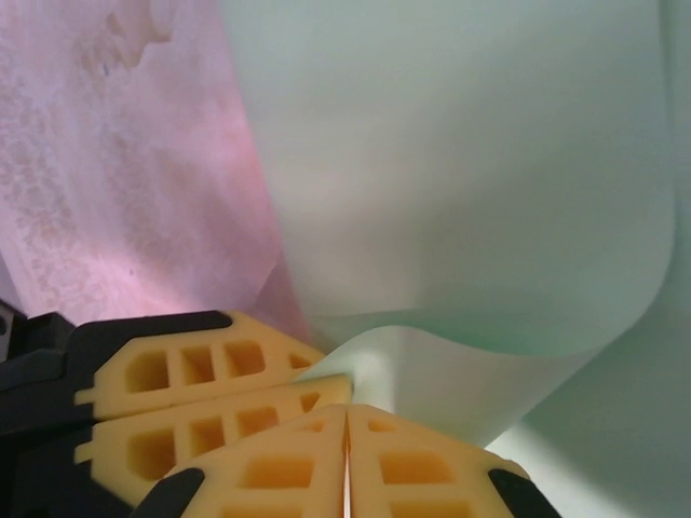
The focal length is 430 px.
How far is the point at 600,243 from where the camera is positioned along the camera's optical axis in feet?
0.223

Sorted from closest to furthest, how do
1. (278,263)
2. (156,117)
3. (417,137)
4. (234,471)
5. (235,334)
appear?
(234,471) < (417,137) < (235,334) < (278,263) < (156,117)

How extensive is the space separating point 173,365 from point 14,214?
0.387 m

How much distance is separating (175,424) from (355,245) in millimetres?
57

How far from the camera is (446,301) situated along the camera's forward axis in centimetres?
9.2

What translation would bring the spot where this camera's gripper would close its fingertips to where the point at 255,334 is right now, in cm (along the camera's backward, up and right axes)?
(-1.8, 1.7, -2.4)

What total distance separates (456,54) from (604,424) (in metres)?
0.072

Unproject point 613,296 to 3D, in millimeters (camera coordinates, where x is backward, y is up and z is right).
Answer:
(-69, -5, 44)

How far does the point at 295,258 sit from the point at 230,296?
0.150ft

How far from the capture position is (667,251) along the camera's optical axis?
6.2 centimetres

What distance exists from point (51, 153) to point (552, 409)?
28.8 centimetres

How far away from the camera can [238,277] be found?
0.148 metres

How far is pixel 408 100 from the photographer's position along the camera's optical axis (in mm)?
83

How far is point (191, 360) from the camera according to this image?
10.5 centimetres

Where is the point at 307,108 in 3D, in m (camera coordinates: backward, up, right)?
(-0.101, 0.037, -0.009)

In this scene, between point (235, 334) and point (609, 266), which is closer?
point (609, 266)

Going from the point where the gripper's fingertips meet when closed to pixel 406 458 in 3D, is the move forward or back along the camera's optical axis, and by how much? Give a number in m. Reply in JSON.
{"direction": "back", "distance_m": 0.023}

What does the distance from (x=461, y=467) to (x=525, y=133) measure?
0.178 ft

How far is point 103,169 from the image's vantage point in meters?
0.202

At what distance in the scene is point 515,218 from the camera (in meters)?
0.076

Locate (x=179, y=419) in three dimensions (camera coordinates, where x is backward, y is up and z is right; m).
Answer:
(-0.093, -0.034, -0.037)

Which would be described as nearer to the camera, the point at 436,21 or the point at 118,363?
the point at 436,21

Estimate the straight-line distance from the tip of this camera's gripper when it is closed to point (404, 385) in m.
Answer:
0.018

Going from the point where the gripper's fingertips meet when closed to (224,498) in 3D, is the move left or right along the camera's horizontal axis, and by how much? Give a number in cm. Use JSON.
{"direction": "left", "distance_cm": 1.7}

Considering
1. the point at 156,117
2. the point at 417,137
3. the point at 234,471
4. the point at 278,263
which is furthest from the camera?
the point at 156,117

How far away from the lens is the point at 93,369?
97 millimetres
